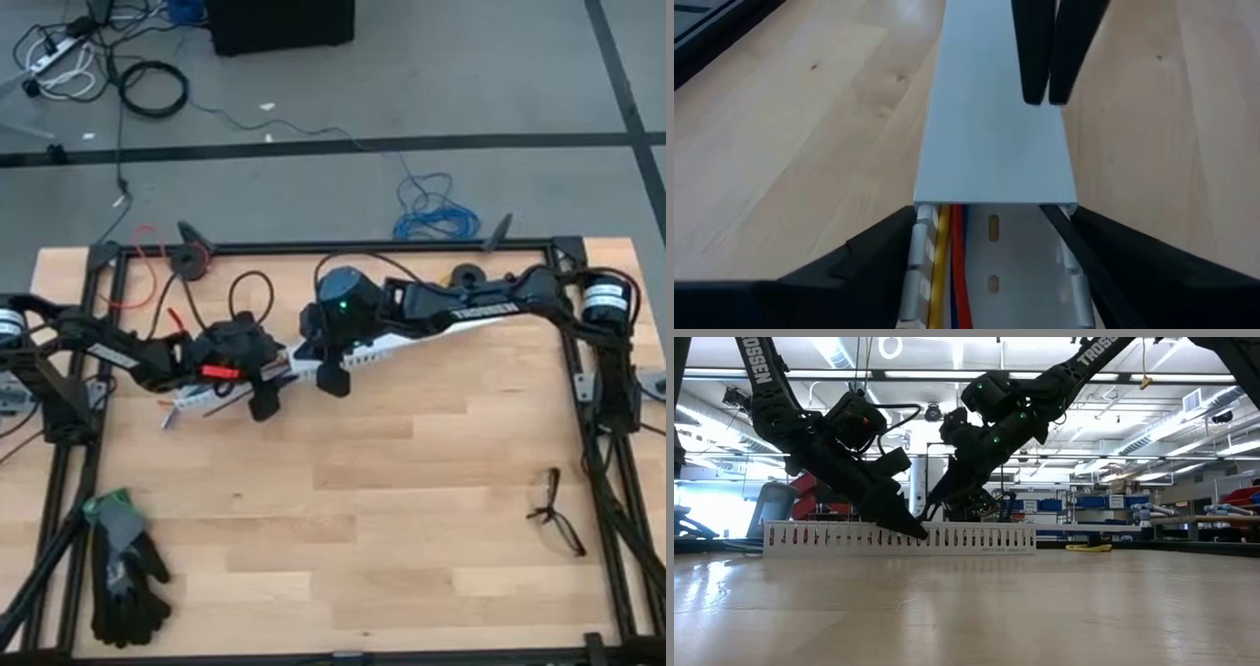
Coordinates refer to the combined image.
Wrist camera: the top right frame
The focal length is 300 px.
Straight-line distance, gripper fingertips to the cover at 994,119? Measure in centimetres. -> 3.6
